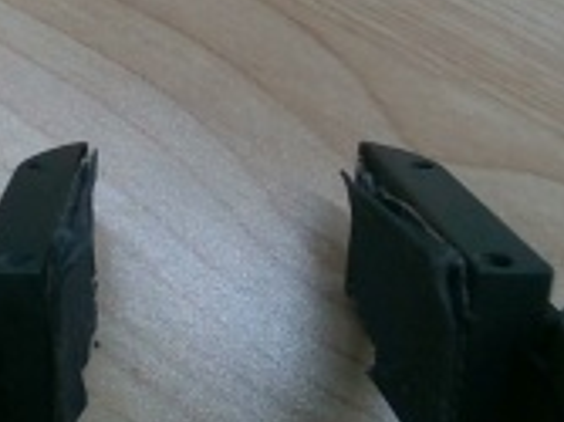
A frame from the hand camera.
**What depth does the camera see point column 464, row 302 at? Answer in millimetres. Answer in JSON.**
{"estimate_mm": 74}

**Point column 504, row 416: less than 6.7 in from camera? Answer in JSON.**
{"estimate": true}

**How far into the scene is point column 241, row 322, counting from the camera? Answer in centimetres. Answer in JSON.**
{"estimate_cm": 11.3}

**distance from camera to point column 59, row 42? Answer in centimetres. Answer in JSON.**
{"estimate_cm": 12.4}

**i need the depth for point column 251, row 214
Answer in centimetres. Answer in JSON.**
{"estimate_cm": 11.8}

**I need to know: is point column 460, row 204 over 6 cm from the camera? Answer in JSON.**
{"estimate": true}

